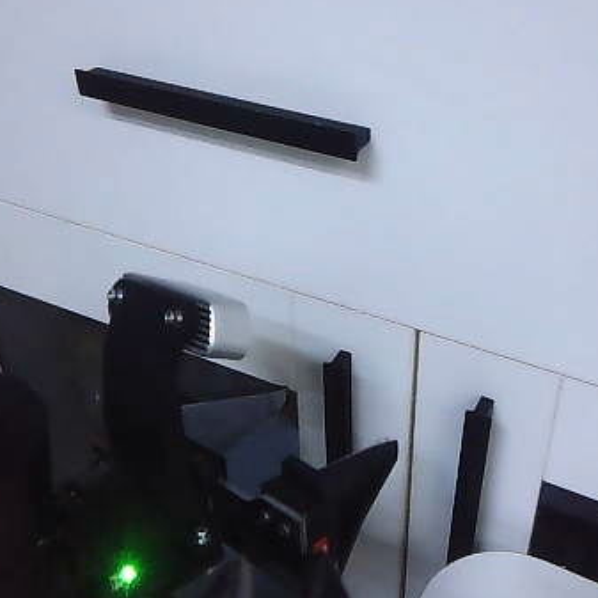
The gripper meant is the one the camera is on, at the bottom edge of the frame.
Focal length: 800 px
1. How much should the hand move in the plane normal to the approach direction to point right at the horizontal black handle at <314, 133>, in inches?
The gripper should go 0.5 inches left and 2.0 inches down.
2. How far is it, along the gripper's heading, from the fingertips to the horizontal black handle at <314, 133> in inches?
10.0 inches more.
